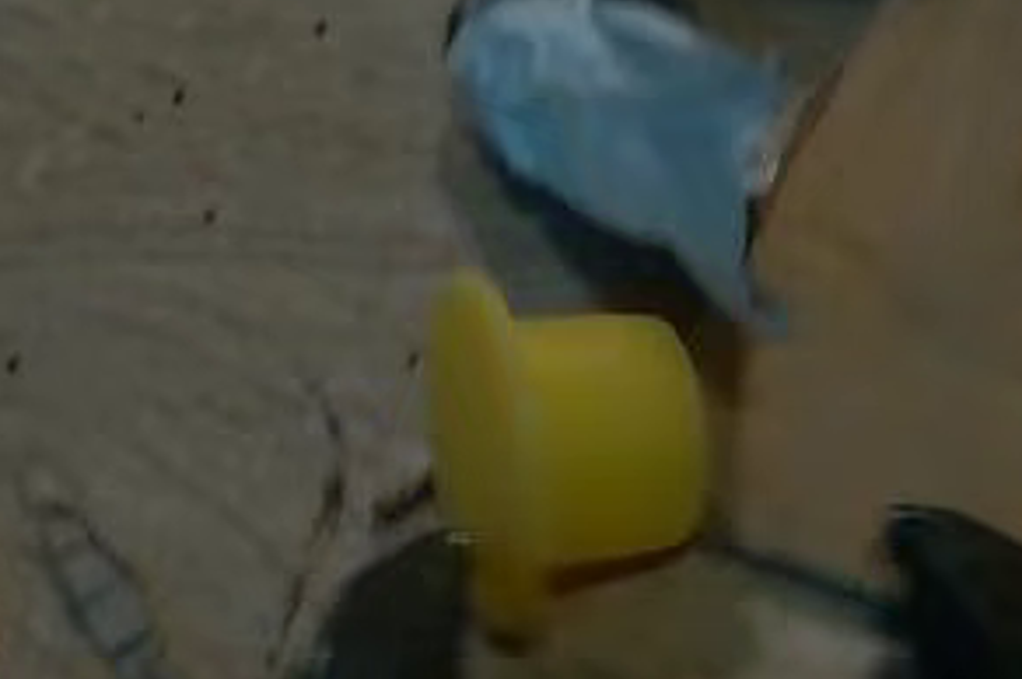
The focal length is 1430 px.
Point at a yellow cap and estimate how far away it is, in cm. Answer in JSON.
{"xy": [558, 428], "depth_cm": 11.0}
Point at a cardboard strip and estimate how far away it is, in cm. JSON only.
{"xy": [985, 204], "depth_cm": 13.8}
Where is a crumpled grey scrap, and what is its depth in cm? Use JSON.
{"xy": [617, 117], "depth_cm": 12.9}
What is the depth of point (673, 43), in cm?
13.0
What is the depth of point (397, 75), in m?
0.169
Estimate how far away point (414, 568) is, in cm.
11.0
